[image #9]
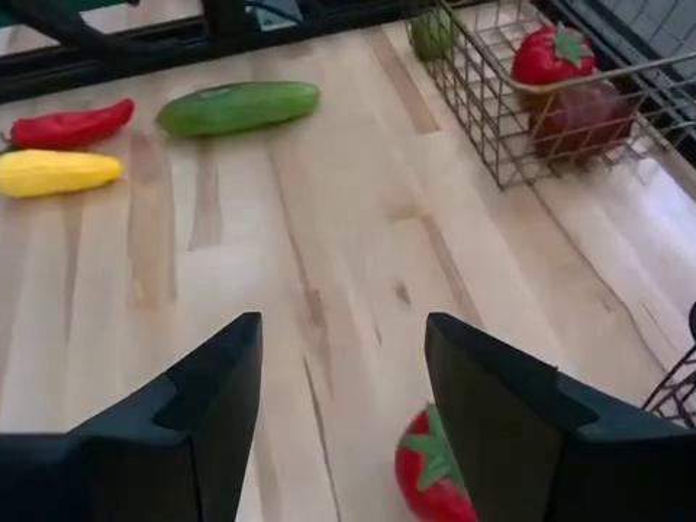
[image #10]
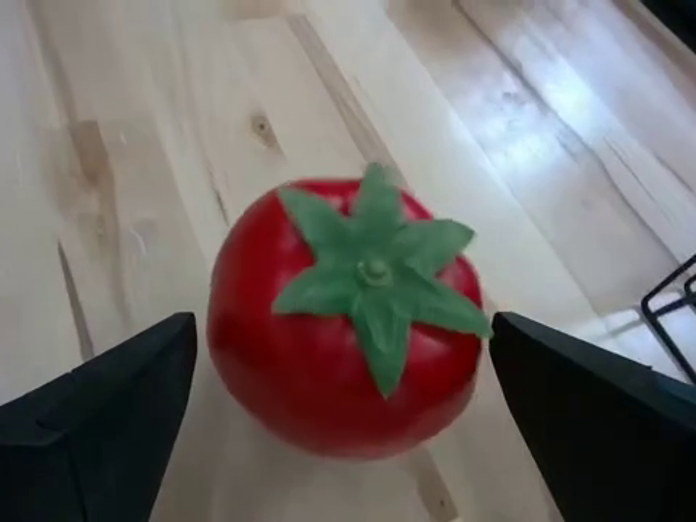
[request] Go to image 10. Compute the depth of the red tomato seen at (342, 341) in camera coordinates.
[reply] 9.1 cm from the camera.
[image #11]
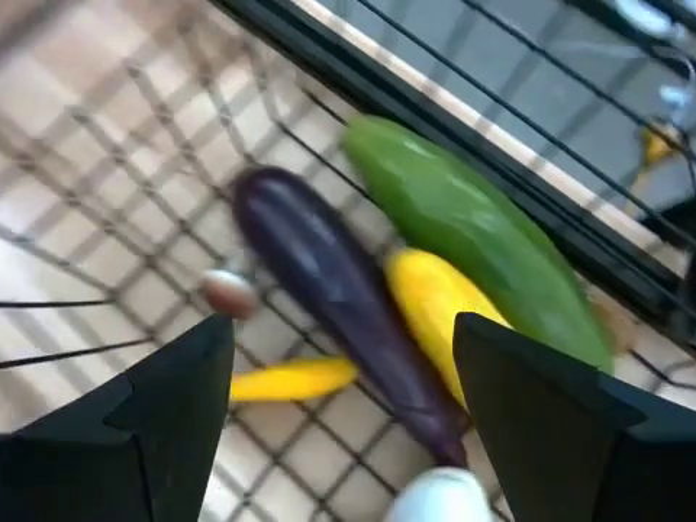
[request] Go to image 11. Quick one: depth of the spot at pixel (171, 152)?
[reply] The camera is 25.3 cm from the spot at pixel (171, 152).
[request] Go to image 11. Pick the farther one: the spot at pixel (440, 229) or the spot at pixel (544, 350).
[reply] I think the spot at pixel (440, 229).
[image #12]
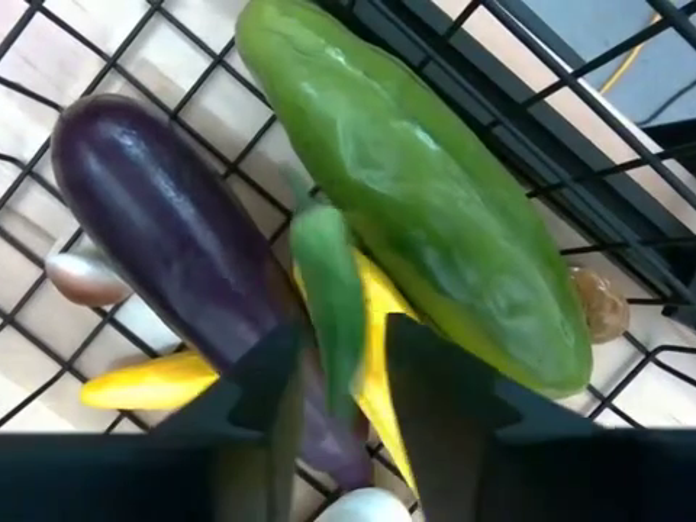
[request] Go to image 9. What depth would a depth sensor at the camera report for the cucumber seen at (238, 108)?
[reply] Somewhere near 45.0 cm.
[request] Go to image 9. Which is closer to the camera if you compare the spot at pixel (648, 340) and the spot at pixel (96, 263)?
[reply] It's the spot at pixel (648, 340).
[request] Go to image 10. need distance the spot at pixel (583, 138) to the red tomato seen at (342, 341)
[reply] It comes to 20.0 cm.
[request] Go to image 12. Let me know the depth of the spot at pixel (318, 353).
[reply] Somewhere near 15.2 cm.
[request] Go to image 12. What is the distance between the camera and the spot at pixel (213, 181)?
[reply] 14.2 cm.
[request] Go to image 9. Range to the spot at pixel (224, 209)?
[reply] 41.7 cm.
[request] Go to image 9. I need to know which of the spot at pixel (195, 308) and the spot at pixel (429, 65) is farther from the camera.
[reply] The spot at pixel (429, 65) is further.
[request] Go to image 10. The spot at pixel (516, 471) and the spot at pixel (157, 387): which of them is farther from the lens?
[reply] The spot at pixel (516, 471), I'd say.
